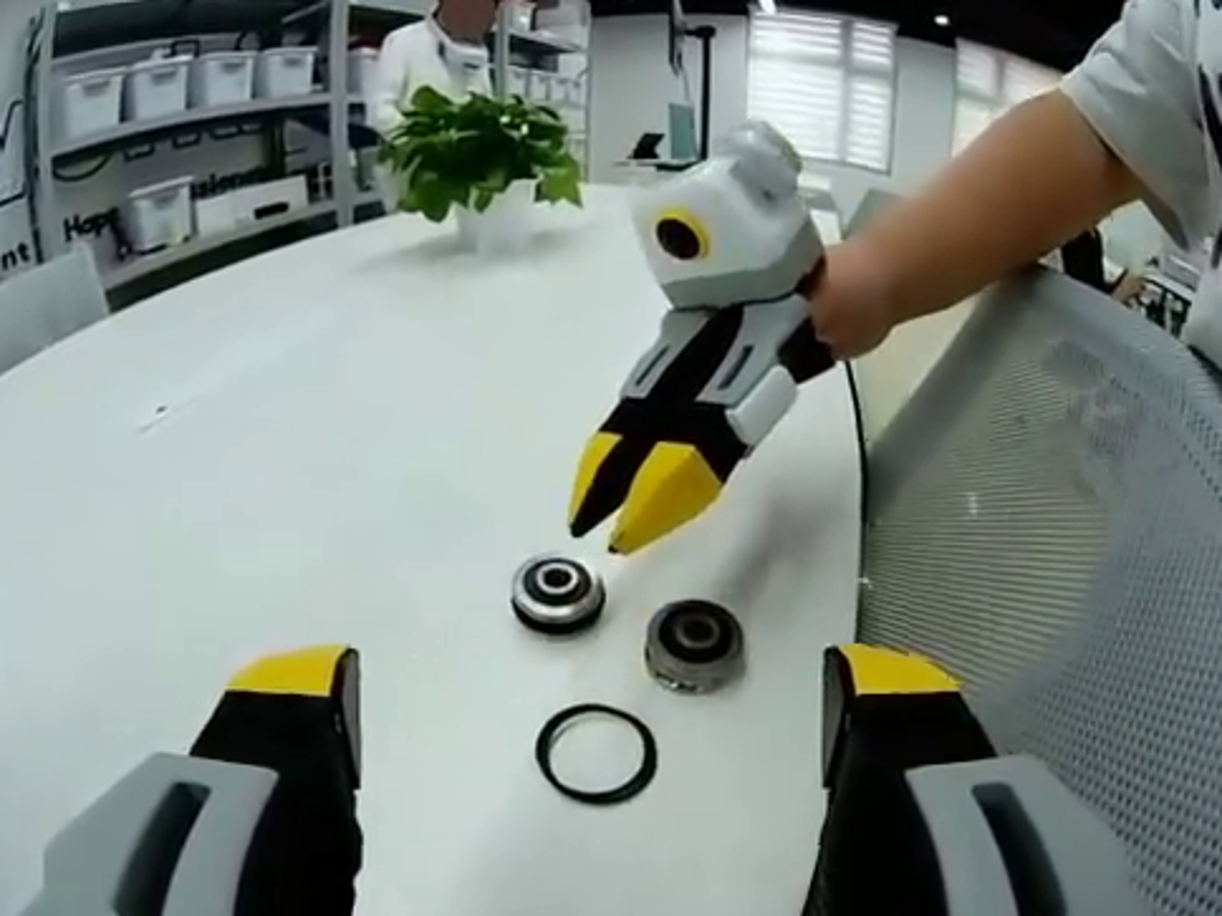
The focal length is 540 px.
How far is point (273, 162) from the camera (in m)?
2.213
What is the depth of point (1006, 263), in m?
0.248
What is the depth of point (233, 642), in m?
0.200
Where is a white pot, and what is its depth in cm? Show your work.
Location: (493, 230)
Edge pixels: (462, 240), (534, 208)
Span in pixels = √((534 - 462)² + (240 - 208)²) = 79 px
Actual span ≈ 14.0 cm
Depth = focal length · actual span / span in pixels = 540 · 14.0 / 79 = 95.7 cm
